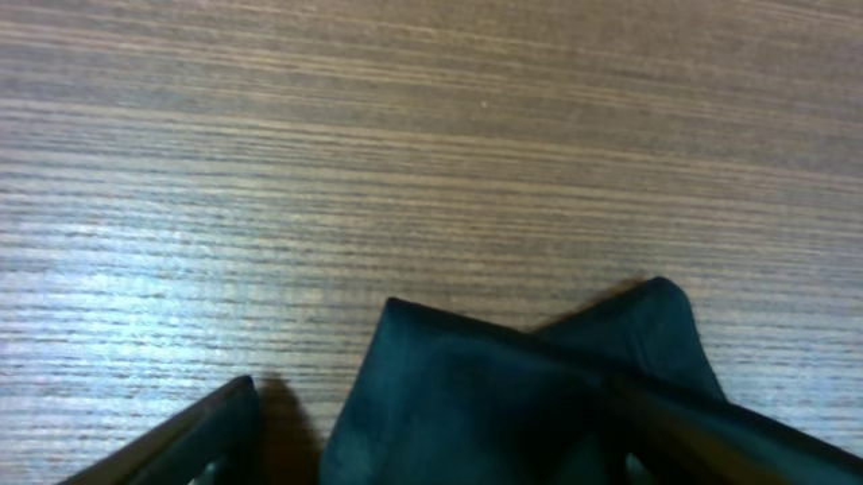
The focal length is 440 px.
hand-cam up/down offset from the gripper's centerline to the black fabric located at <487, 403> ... down 1.0 centimetres
